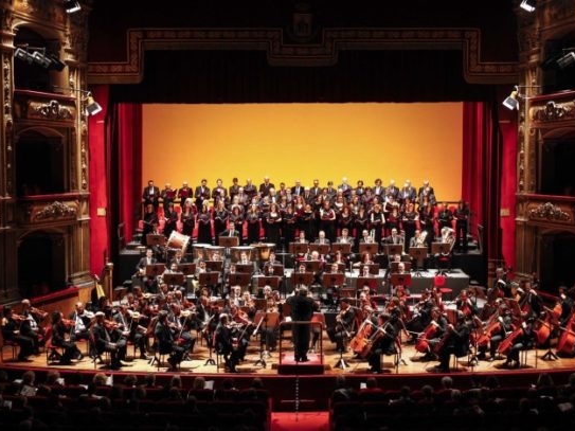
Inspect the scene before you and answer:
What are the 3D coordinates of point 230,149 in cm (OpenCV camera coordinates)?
(-161, -185, 2475)

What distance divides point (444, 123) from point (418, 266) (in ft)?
20.4

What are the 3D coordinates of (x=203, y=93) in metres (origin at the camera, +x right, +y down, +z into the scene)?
(-2.03, -2.95, 21.25)

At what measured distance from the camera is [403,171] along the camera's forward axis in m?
24.7

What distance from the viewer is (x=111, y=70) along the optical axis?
2074 centimetres

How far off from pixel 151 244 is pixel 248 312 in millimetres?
4466

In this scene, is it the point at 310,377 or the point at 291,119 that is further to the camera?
the point at 291,119

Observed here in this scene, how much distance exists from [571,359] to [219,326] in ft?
21.2

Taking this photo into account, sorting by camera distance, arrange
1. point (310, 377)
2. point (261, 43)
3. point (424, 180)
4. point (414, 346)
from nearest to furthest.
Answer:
1. point (310, 377)
2. point (414, 346)
3. point (261, 43)
4. point (424, 180)

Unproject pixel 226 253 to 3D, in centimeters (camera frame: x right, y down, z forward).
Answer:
(-141, 87, 2010)

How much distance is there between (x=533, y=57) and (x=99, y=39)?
10.1 metres

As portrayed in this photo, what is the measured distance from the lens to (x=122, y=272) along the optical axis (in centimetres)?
2141

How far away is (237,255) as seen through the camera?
1911 centimetres

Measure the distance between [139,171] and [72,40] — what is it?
5.09 metres

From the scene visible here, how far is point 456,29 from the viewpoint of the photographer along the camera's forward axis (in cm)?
2055

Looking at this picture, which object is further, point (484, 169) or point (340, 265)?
point (484, 169)

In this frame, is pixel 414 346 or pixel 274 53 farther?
pixel 274 53

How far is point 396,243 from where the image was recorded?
64.1 ft

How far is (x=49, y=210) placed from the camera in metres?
19.0

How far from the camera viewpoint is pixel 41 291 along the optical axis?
62.0 ft

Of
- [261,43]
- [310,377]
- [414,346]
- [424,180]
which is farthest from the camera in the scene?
[424,180]

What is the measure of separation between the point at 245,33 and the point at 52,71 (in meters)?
4.50

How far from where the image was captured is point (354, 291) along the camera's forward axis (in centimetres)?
1729
